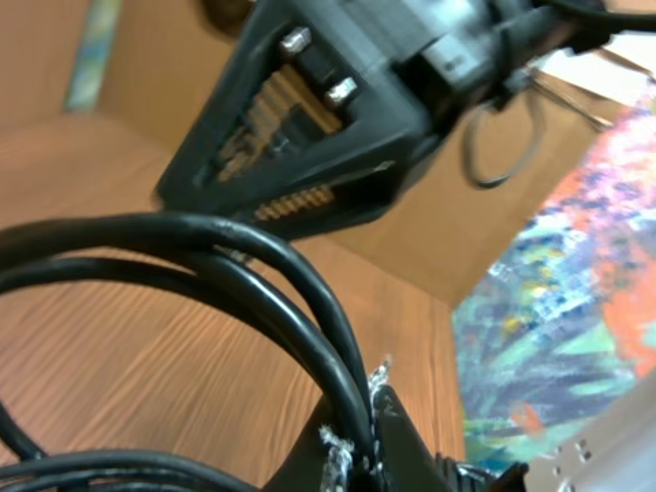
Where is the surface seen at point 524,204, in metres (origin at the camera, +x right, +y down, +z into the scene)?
(0.360, -0.077, 0.785)

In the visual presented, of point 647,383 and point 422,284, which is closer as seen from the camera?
point 647,383

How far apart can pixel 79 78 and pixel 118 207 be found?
0.29m

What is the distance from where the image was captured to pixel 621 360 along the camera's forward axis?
0.89m

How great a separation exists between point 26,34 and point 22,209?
250mm

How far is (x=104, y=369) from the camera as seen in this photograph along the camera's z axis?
1.515 ft

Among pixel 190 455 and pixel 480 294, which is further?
pixel 480 294

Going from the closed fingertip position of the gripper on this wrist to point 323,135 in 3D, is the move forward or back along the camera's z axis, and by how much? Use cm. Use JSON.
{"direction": "forward", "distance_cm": 4.8}

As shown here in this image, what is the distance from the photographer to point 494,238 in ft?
2.71

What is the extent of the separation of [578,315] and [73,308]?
0.88m

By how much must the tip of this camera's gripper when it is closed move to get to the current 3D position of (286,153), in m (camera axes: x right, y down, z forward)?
(-0.020, -0.062, 0.042)

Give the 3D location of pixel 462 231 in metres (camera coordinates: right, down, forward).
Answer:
(0.258, -0.028, 0.831)

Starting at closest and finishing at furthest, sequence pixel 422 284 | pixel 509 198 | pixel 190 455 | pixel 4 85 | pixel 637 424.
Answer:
pixel 637 424 → pixel 190 455 → pixel 4 85 → pixel 509 198 → pixel 422 284

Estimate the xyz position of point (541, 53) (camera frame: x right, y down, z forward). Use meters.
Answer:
(0.090, -0.081, 0.178)

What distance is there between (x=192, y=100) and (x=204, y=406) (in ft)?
1.85

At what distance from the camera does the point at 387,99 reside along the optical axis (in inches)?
5.00

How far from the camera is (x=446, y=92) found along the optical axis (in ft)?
0.43

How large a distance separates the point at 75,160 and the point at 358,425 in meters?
0.77

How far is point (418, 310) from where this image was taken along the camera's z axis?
833mm

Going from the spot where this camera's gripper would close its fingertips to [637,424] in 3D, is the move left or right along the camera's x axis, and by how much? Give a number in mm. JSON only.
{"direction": "right", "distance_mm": 201}

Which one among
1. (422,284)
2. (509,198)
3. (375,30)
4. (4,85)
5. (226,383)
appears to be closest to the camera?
(375,30)

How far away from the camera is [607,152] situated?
0.73 metres

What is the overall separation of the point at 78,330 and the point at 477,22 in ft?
1.59

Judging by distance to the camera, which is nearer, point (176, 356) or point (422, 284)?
point (176, 356)

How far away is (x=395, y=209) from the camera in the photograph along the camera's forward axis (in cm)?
83.5

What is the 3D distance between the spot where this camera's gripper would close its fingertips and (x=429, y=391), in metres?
0.61

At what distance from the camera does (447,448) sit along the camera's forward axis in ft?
1.91
